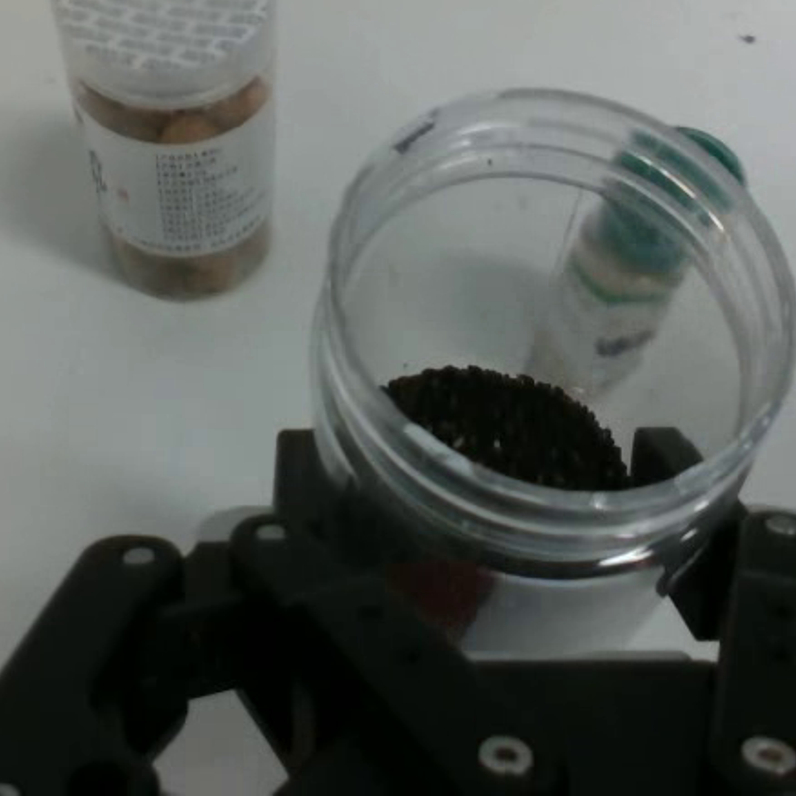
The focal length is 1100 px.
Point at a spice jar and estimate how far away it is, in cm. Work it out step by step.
Position in the image: (162, 6)
Edge pixels: (75, 110), (273, 110)
Size in the image = 273 - 75 = 198 px
Actual size: about 6.0 cm
Depth = focal length * actual size / size in the image = 1100 * 6.0 / 198 = 33.3 cm
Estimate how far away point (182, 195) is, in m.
0.35
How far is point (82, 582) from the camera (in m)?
0.13
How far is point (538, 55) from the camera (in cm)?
46.9
